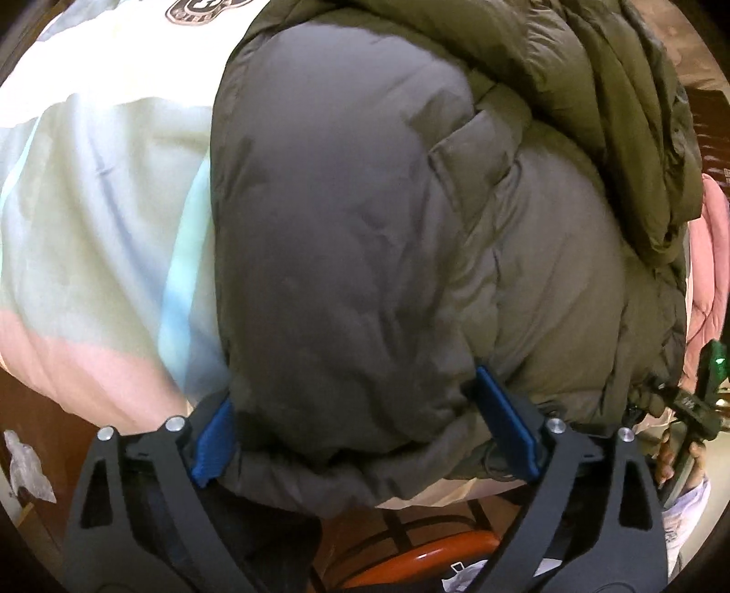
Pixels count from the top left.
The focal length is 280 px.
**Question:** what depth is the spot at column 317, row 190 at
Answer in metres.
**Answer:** The depth is 0.08 metres.

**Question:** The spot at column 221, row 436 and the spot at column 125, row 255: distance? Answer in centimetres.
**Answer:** Around 13 centimetres, point to point.

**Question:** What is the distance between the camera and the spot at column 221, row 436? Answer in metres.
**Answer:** Close to 0.07 metres.

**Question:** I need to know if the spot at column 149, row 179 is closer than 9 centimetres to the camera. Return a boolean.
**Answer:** false

